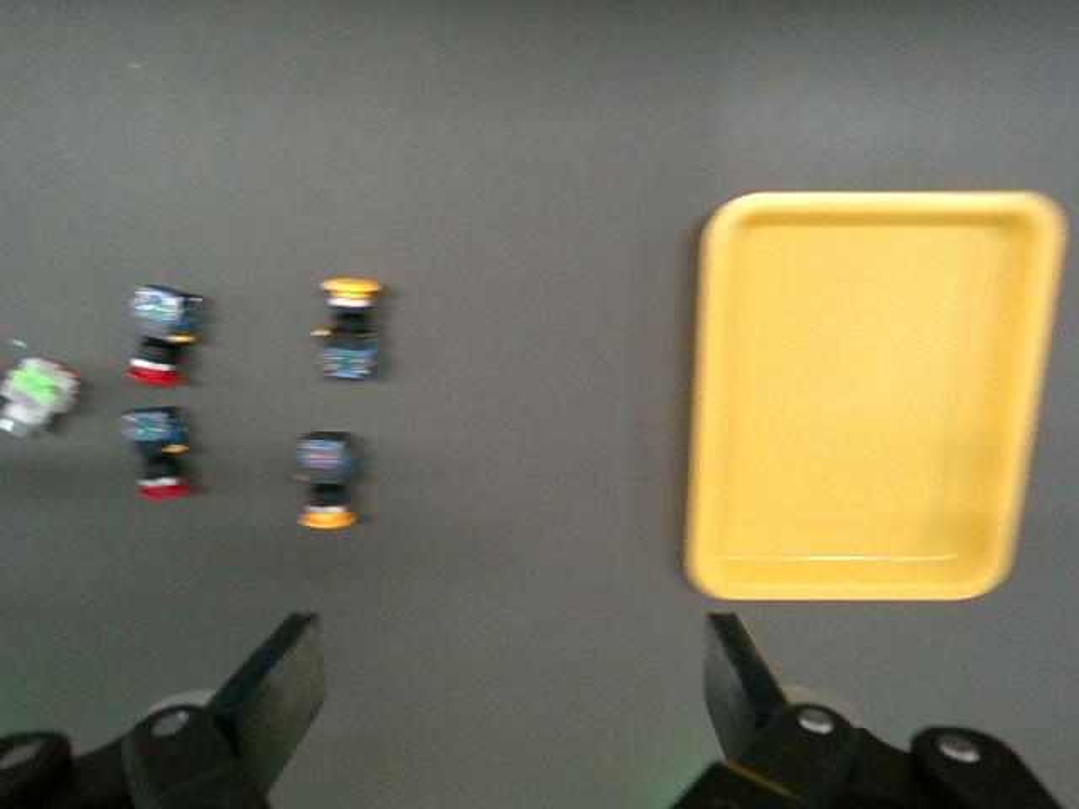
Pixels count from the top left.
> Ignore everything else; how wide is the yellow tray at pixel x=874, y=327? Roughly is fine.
0.27 metres.
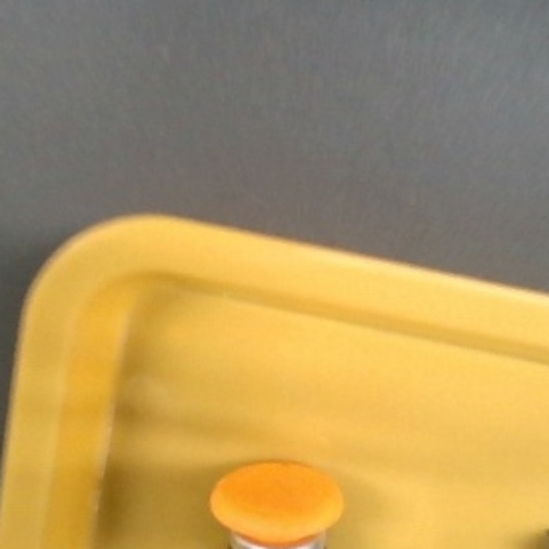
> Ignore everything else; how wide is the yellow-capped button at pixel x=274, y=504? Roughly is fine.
0.04 metres.
